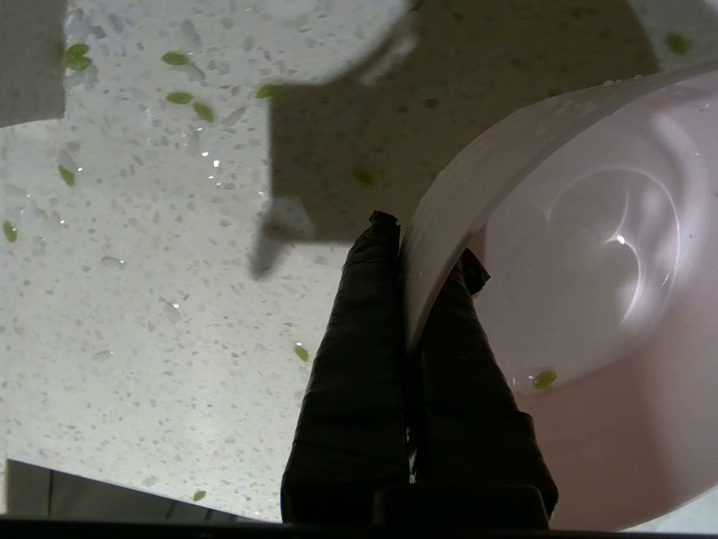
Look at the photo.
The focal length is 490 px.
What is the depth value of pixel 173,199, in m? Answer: I'd estimate 0.194 m.
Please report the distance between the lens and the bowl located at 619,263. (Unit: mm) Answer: The camera is 173 mm from the bowl located at 619,263.
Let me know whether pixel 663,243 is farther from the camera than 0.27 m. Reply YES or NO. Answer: NO.
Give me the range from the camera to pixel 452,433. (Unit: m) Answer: 0.077 m, roughly.
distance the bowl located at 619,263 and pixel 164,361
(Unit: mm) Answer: Close to 194 mm.
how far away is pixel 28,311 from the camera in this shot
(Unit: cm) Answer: The camera is 21.3 cm from pixel 28,311.
